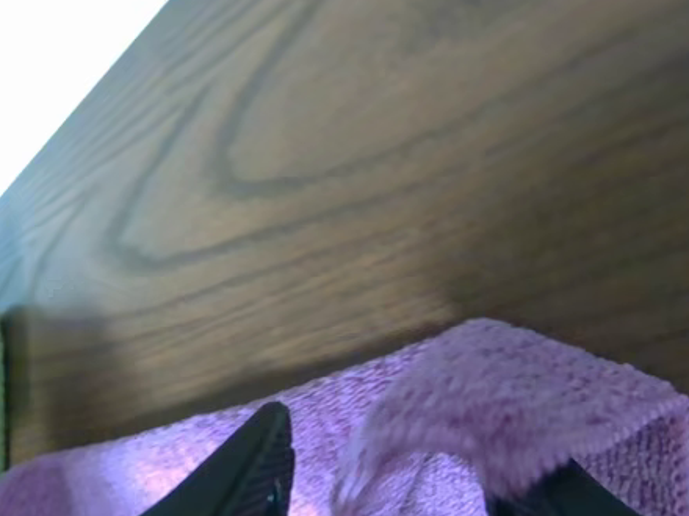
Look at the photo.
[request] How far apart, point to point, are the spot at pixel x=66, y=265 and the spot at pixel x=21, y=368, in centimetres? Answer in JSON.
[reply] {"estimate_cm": 8.7}
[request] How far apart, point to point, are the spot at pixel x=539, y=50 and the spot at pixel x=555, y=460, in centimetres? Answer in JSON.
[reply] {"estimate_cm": 9.4}
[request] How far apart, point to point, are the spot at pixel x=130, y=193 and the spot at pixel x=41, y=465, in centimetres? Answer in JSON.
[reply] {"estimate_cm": 13.6}
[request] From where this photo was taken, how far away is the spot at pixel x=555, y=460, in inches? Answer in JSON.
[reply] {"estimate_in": 2.8}
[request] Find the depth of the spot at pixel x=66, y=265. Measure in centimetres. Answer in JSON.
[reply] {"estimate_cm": 29.8}
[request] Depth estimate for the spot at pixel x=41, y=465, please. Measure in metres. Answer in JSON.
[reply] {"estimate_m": 0.250}
